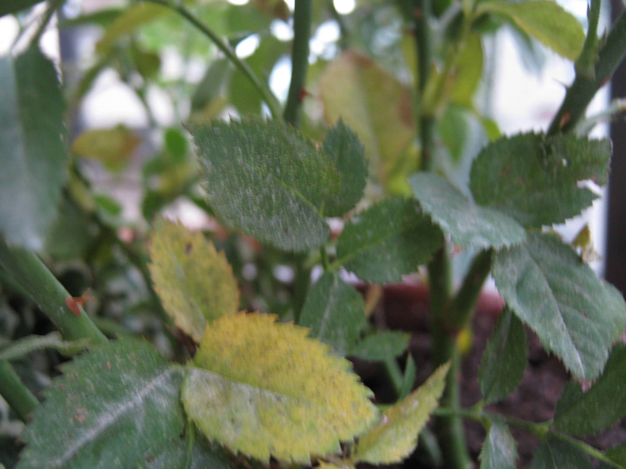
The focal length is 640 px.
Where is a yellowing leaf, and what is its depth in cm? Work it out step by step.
Pixel: (274, 389)
Edge pixels: (193, 363), (372, 423)
Size in the image = √((372 − 193)² + (423 − 363)²) = 189 px
True size ≈ 3.4 cm
Distance = focal length × true size ÷ size in the image = 640 × 3.4 ÷ 189 = 11.5 cm
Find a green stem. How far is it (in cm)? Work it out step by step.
Pixel: (469, 291)
Edge pixels: (452, 328), (489, 249)
Size in the image = √((489 − 452)² + (328 − 249)²) = 87 px
True size ≈ 2.4 cm
Distance = focal length × true size ÷ size in the image = 640 × 2.4 ÷ 87 = 17.7 cm
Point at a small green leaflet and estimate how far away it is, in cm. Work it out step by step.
Pixel: (266, 181)
Edge pixels: (191, 126), (328, 232)
Size in the image = √((328 − 191)² + (232 − 126)²) = 173 px
True size ≈ 3.2 cm
Distance = focal length × true size ÷ size in the image = 640 × 3.2 ÷ 173 = 11.8 cm
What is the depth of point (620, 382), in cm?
12.9
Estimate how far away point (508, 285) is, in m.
0.13
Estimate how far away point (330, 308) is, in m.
0.14
